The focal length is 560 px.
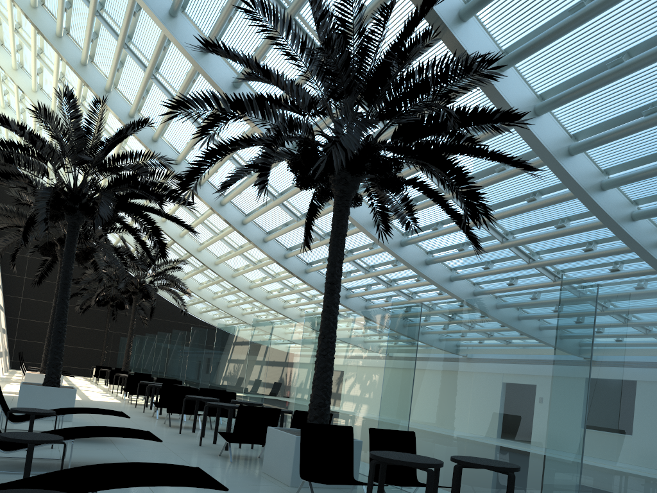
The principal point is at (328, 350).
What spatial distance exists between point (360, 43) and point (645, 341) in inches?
197

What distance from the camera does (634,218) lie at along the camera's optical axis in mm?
10177

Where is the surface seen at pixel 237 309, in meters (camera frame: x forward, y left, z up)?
(32.03, 5.20, 2.34)

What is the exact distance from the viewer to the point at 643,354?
5.00 meters

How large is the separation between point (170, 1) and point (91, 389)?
15065 millimetres

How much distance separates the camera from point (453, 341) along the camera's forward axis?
24.0ft

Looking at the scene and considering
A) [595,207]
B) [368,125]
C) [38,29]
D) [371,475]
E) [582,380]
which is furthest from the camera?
[38,29]

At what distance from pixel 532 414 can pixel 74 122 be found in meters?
9.86

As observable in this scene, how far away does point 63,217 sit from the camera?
12258 mm

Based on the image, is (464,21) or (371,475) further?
(464,21)

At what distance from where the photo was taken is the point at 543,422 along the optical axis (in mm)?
5867

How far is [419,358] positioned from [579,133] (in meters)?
5.05

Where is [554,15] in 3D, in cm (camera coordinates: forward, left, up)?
(2854, -1154, 1711)

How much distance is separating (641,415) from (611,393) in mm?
349

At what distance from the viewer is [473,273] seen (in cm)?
1514

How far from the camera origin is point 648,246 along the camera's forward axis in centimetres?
1044

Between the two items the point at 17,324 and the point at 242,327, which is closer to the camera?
the point at 242,327

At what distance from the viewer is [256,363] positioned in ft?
42.2

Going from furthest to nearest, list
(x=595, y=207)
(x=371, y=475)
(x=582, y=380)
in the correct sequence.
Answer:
(x=595, y=207), (x=582, y=380), (x=371, y=475)

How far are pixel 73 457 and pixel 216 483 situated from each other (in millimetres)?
3689

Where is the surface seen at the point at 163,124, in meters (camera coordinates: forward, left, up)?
(16.73, 4.92, 6.75)

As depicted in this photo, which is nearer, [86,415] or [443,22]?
[443,22]

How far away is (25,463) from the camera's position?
5.12 m
